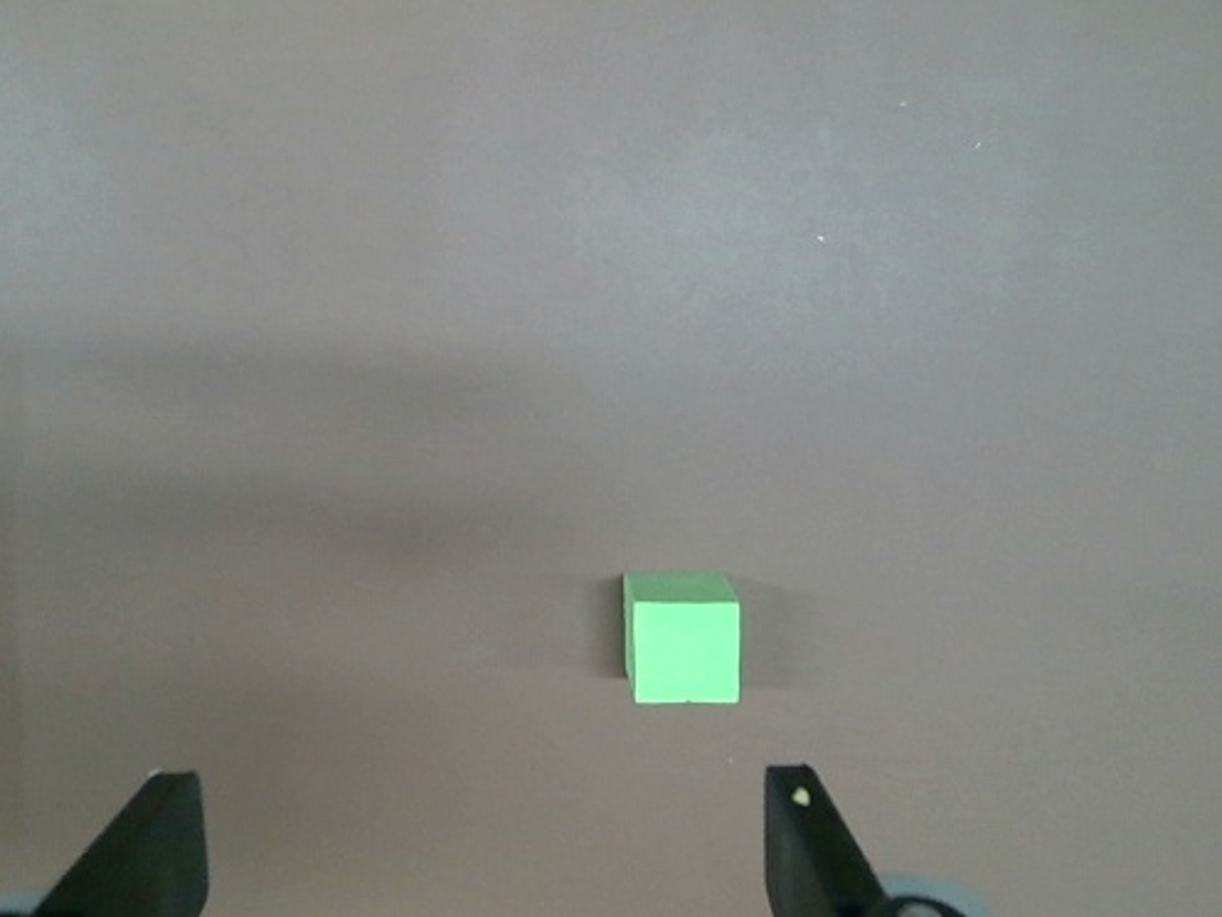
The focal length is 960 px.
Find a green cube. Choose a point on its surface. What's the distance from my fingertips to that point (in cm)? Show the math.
Where the fingertips would meet: at (487, 780), depth ~ 16.4 cm
Green cube: at (683, 615), depth ~ 52.9 cm
Ahead = object depth - fingertip depth = 52.9 - 16.4 = 36.5 cm
Right of the fingertips ~ 8.5 cm
Down from the fingertips ~ 4.1 cm
Distance = sqrt(ahead**2 + right**2 + down**2) = sqrt(36.5**2 + 8.5**2 + 4.1**2) = 37.7 cm
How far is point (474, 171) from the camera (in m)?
0.554
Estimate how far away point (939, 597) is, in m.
0.582
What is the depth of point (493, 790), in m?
0.610
